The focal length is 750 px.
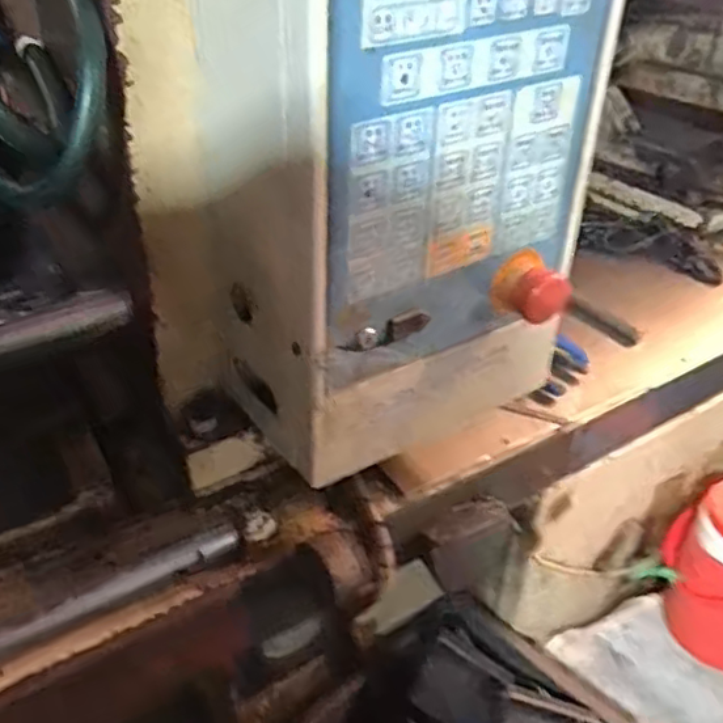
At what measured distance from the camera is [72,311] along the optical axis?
0.566 meters

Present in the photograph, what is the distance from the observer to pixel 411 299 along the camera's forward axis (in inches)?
19.50

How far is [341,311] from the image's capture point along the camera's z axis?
46.3 cm

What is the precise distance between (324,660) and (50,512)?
0.382 metres

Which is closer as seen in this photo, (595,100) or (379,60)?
(379,60)

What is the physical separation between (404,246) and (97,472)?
332 millimetres

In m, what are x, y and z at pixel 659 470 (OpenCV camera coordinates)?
(0.342, 0.124, 0.921)

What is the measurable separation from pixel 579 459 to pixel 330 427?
1.291 ft

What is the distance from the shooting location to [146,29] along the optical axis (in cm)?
44.2

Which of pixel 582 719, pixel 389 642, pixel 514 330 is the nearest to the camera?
pixel 514 330

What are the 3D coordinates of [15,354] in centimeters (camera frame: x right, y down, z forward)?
(-26.8, -0.6, 55.7)

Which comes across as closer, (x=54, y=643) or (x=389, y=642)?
(x=54, y=643)

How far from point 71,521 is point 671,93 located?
1.132 metres

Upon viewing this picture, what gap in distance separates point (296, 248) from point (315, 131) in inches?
3.20

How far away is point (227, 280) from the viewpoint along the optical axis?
531 millimetres

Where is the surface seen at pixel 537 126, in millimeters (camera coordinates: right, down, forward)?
(111, -151, 484)

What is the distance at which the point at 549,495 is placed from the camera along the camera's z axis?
2.615 feet

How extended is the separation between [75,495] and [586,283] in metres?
0.613

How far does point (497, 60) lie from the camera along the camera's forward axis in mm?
437

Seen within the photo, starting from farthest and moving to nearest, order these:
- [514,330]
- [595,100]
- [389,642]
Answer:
[389,642], [514,330], [595,100]

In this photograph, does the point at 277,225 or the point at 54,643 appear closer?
the point at 277,225

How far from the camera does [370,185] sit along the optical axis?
427mm

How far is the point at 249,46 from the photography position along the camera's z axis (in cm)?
44.3
